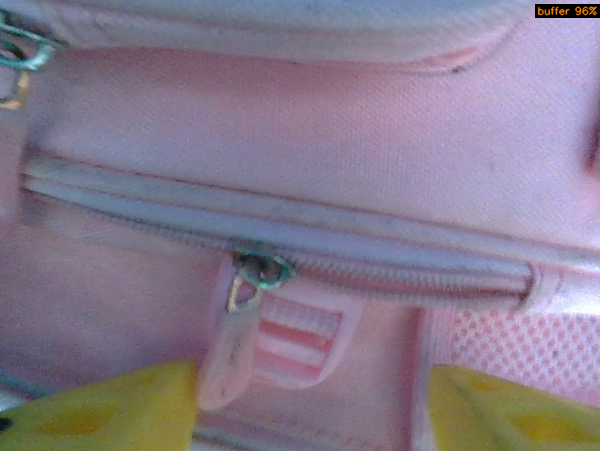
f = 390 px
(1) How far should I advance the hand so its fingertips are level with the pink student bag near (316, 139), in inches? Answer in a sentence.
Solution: Only counting the approach direction, the pink student bag near (316, 139) is forward of the fingertip plane by 0.2 in.
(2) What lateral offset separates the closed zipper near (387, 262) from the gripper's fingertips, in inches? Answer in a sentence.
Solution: The arm's lateral step to align the jaws with the closed zipper near (387, 262) is 0.6 in right.
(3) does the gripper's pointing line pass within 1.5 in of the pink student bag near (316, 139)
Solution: nope
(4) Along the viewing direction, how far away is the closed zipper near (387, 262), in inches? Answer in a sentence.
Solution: Seen from the camera, the closed zipper near (387, 262) lies at a depth of 2.9 in.
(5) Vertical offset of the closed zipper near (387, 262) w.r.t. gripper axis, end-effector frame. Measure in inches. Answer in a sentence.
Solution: For the arm to point straight at the closed zipper near (387, 262), its up/down shift in the gripper's own frame is 1.4 in up.
